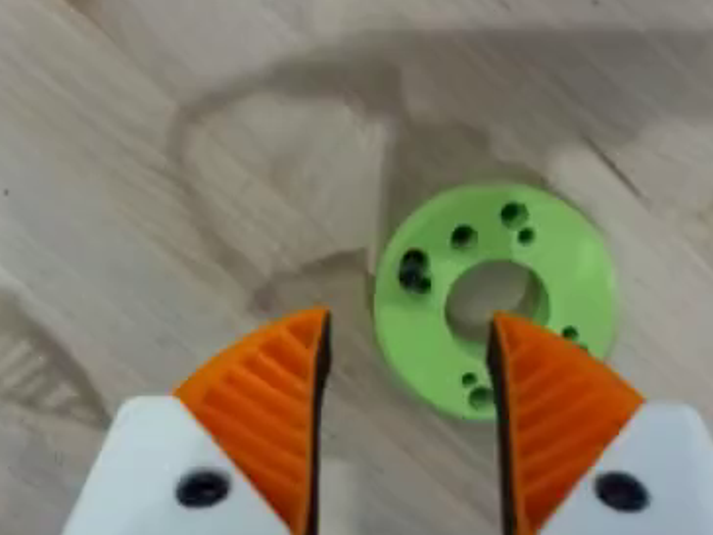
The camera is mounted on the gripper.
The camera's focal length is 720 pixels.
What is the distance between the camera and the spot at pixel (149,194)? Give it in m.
About 0.273 m
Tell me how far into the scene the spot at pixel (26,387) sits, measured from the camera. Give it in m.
About 0.293 m
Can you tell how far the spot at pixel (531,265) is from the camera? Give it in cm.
About 25.4 cm
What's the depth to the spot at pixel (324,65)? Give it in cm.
About 26.1 cm
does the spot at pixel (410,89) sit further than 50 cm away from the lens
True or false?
False
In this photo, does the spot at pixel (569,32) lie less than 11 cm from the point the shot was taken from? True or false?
False
